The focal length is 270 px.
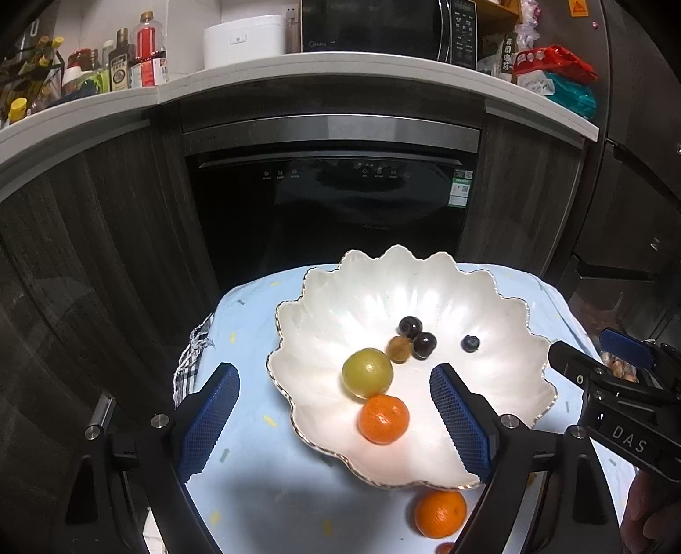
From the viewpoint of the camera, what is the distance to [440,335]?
0.305 metres

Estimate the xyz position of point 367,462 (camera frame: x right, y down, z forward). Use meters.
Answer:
(0.021, 0.140, 0.169)

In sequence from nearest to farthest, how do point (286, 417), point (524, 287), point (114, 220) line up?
1. point (286, 417)
2. point (114, 220)
3. point (524, 287)

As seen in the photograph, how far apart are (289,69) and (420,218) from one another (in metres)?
0.386

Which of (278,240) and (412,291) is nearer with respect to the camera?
(412,291)

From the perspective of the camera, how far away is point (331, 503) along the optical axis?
163 mm

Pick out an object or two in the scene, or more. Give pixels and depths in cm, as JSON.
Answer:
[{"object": "small brown fruit", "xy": [400, 348], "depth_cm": 26.7}, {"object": "green fruit", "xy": [367, 373], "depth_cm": 21.9}, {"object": "blueberry", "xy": [470, 343], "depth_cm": 27.9}, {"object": "blue cloth", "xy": [258, 490], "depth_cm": 16.6}]

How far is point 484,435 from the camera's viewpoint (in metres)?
0.061

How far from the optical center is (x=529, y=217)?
525 millimetres

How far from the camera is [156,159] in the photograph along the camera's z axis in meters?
0.399

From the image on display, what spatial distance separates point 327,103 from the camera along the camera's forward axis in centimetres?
39.6

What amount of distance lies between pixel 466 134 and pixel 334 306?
413mm

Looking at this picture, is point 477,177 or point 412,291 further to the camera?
point 477,177

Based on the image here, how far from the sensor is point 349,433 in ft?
0.662

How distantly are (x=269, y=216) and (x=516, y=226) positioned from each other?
57.2 centimetres

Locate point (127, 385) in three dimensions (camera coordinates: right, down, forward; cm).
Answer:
(-35.1, 17.2, 31.0)

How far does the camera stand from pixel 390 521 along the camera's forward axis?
0.489 feet

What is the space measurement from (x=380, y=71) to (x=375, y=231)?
1.066 feet
